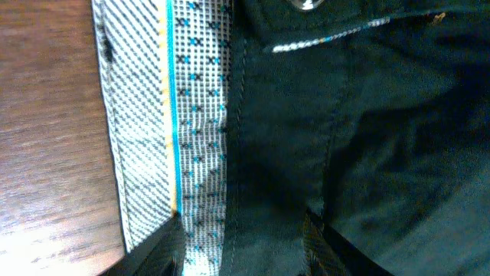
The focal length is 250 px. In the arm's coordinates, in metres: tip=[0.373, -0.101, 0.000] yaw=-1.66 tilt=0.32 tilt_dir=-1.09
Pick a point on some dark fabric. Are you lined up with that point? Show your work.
Dark fabric: at (360, 117)
Where the gripper would land: (239, 218)
Gap right in the picture ≈ 0.059 m
Gap up in the picture ≈ 0.037 m
Picture right, in the arm's axes = (cos(yaw), sin(yaw)) = (cos(-1.66), sin(-1.66)) = (-0.089, -0.996)
Picture up, in the arm's axes = (-sin(yaw), cos(yaw)) = (0.996, -0.089)
Move = gap right * picture right + gap up * picture up = 0.059 * (-0.089, -0.996) + 0.037 * (0.996, -0.089) = (0.032, -0.062) m
Goal = tip + move = (0.373, -0.101) + (0.032, -0.062) = (0.405, -0.163) m
Distance to move = sqrt(0.032^2 + (-0.062)^2) = 0.070 m
Lined up (within 0.02 m)? 0.070 >= 0.02, so no
